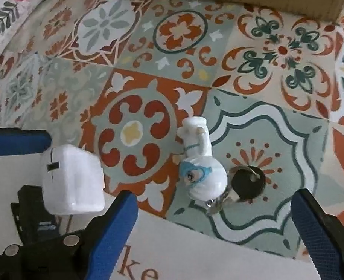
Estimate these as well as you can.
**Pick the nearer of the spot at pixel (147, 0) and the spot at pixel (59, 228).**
the spot at pixel (59, 228)

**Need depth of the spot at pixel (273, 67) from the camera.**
6.3 in

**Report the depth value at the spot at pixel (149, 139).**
6.8 in

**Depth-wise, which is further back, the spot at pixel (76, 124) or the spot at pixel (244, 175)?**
the spot at pixel (76, 124)

